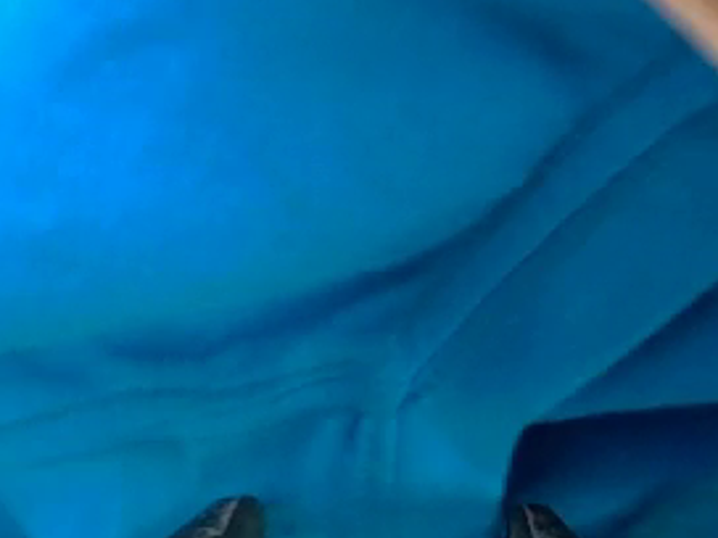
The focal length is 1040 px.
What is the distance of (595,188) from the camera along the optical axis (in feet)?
0.43

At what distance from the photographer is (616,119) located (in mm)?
130

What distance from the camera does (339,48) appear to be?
0.13 m

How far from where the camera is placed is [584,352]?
13.2cm

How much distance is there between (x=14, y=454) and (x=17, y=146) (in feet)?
0.19

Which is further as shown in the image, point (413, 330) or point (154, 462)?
point (154, 462)

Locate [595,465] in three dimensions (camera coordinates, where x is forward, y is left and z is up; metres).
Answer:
(0.145, -0.034, -0.028)

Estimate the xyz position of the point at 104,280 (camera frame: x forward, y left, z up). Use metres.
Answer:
(0.145, 0.035, -0.002)

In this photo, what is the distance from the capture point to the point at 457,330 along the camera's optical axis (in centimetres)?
14.2

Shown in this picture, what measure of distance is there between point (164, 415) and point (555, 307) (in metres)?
0.06

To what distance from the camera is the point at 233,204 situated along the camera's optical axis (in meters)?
0.14

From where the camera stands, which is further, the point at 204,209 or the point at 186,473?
the point at 186,473

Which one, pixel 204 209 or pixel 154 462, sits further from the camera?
pixel 154 462

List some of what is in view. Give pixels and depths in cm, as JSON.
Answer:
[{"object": "t-shirt", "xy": [125, 162], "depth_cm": 14.2}]

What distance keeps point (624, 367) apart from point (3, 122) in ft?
0.29

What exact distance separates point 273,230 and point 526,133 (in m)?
0.04

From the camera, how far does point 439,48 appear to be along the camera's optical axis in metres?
0.13

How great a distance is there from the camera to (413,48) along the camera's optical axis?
0.434 ft
